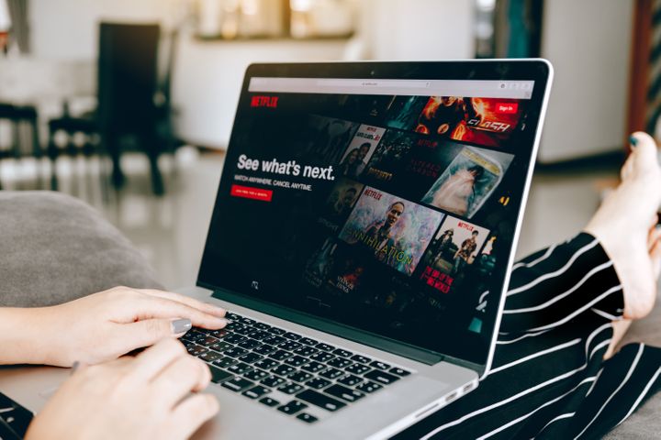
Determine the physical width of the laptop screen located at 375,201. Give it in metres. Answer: It measures about 0.306 m.
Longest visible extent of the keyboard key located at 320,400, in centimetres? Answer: around 4.2 cm
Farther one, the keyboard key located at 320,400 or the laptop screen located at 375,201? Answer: The more distant is the laptop screen.
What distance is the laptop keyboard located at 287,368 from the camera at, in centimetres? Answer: The depth is 88.3 cm.
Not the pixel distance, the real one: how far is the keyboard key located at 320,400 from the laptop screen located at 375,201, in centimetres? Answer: Roughly 23.8 cm in a straight line.
